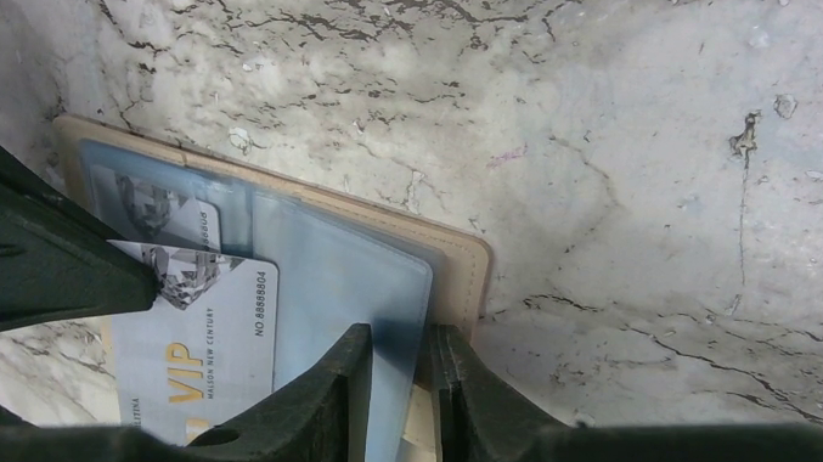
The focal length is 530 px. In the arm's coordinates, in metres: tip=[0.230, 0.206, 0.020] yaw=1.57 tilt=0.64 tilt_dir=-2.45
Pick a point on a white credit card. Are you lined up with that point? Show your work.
White credit card: pixel (192, 345)
Spot straight below the gripper: (409, 328)
Offset right in the picture: about -0.078 m
Offset up in the picture: about -0.020 m
Picture right, in the arm's axes = (cos(yaw), sin(yaw)) = (cos(1.57), sin(1.57)) = (0.001, 1.000)
Picture up, in the arm's axes = (-sin(yaw), cos(yaw)) = (-1.000, 0.001)
Move = offset right * picture right + offset up * picture up = -0.078 * (0.001, 1.000) + (-0.020) * (-1.000, 0.001) = (0.020, -0.078) m
New position = tip + move = (0.230, 0.206) + (0.020, -0.078) = (0.250, 0.128) m
Length of the move = sqrt(0.020^2 + (-0.078)^2) = 0.081 m
Lined up (within 0.02 m)? 0.081 >= 0.02, so no
